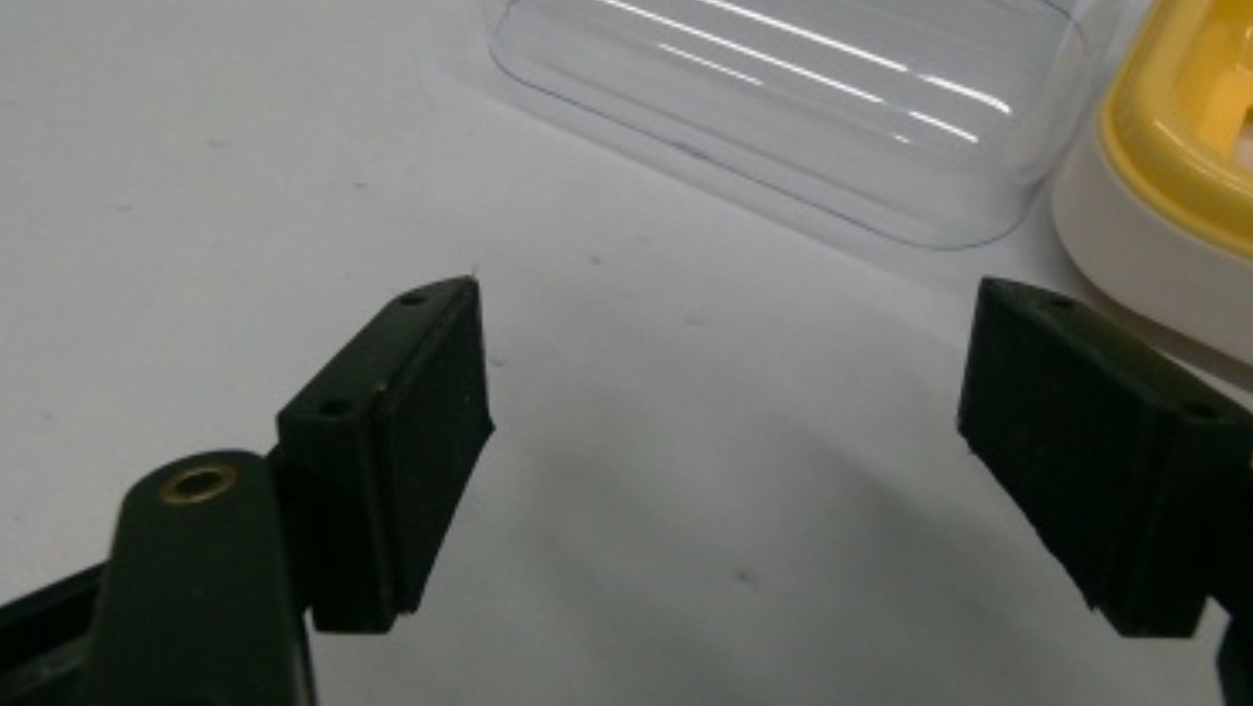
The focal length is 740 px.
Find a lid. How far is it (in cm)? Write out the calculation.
Position in the image: (854, 49)
Opposite edges: (504, 69), (1091, 69)
Span in pixels = 1091 − 504 = 587 px
Real span ≈ 13.7 cm
Depth = focal length × real span / span in pixels = 740 × 13.7 / 587 = 17.3 cm
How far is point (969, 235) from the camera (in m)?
0.14
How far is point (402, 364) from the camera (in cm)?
7.2
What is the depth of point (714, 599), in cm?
10.6
